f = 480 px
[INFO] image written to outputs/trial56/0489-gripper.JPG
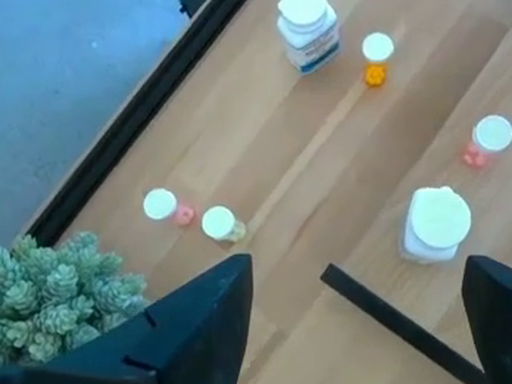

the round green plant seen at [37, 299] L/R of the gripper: left
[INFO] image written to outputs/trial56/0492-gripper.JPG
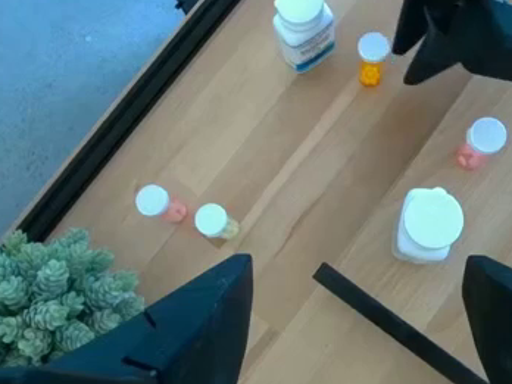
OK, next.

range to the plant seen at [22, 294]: 0.328 m
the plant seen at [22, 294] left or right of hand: left
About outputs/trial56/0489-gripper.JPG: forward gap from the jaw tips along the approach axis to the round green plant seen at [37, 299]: 0.196 m
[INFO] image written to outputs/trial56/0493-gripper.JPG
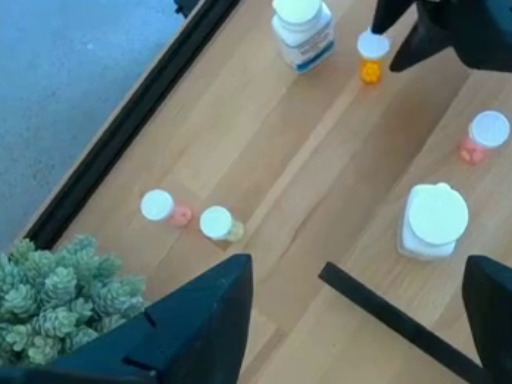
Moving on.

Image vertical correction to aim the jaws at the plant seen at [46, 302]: down
